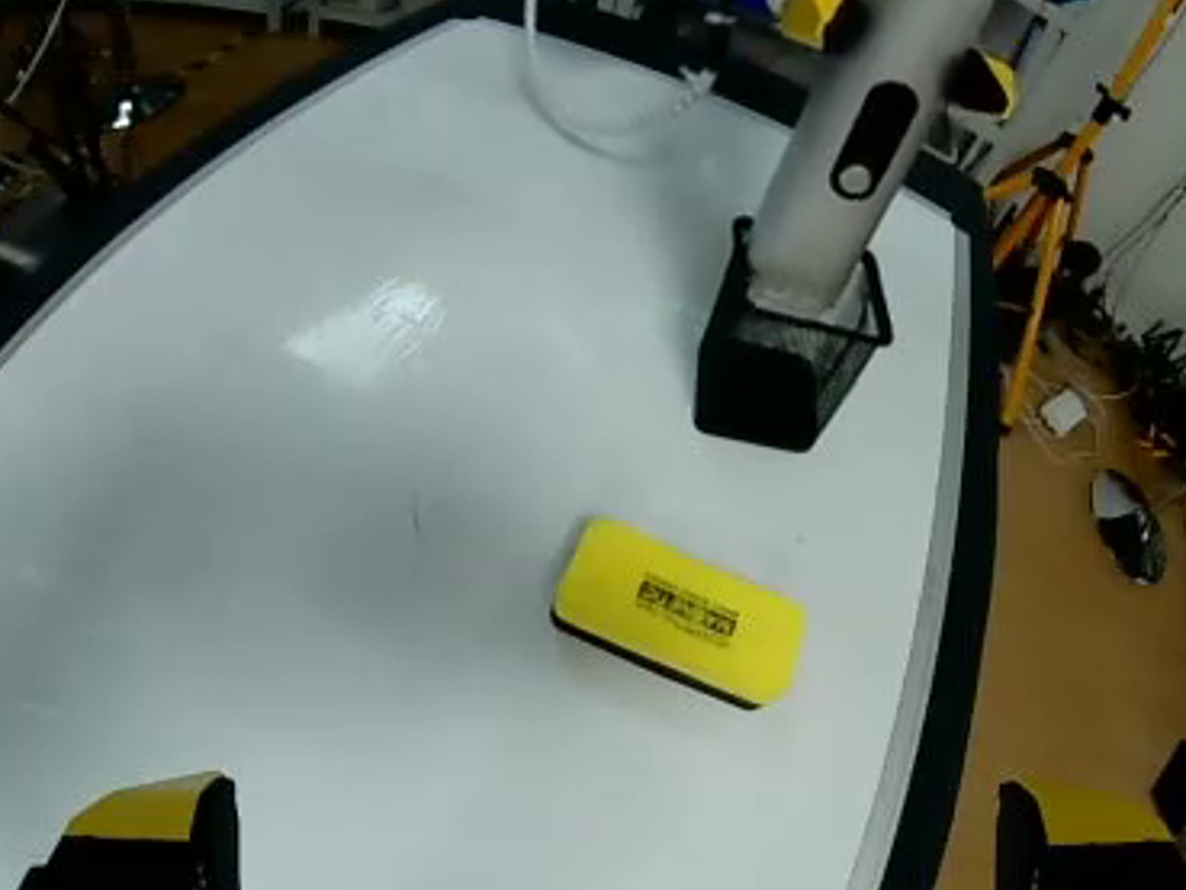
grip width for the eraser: 2 in
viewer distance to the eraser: 11 in
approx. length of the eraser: 4 in
